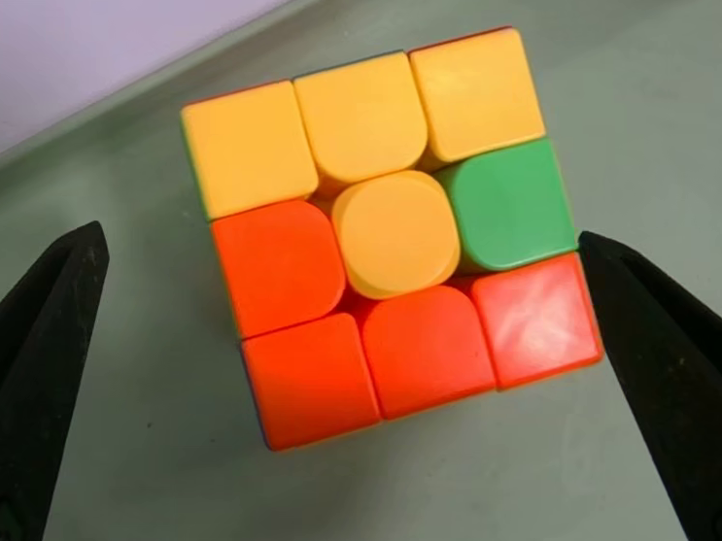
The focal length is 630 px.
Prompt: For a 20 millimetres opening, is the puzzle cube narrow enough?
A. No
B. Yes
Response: A.

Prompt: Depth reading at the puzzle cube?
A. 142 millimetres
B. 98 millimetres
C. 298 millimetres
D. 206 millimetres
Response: B.

